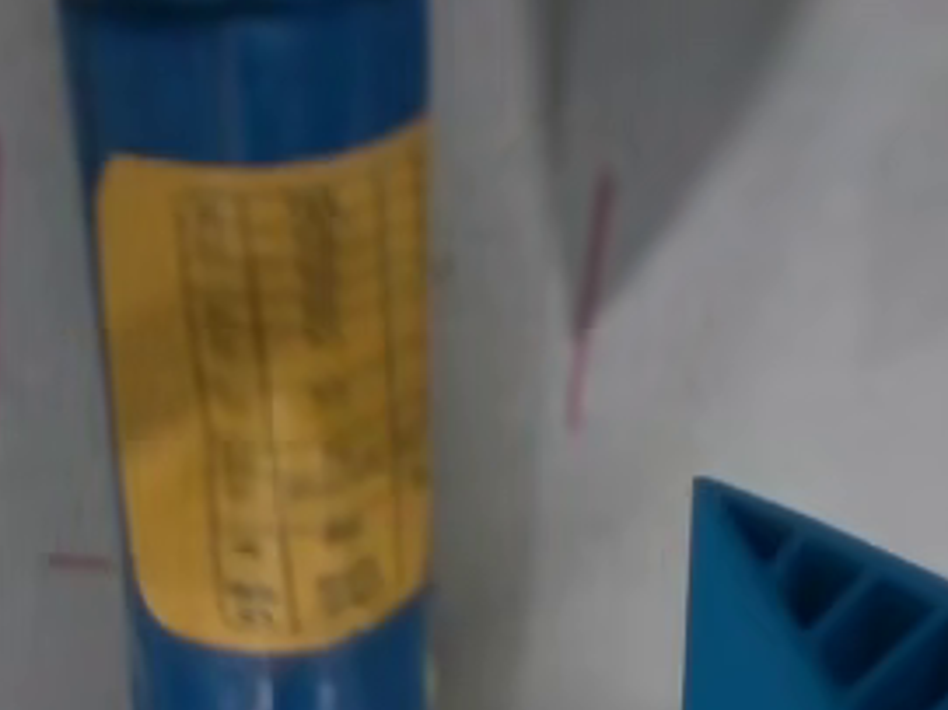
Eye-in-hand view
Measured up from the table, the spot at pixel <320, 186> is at 0.037 meters.
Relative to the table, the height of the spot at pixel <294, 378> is 0.036 meters.
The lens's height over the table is 0.221 meters.
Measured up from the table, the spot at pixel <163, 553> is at 0.030 meters.
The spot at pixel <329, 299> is 0.036 meters above the table.
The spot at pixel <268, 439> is 0.036 meters above the table.
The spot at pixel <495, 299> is 0.000 meters above the table.
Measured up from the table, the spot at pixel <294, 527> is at 0.036 meters.
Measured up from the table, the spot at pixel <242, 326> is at 0.036 meters.
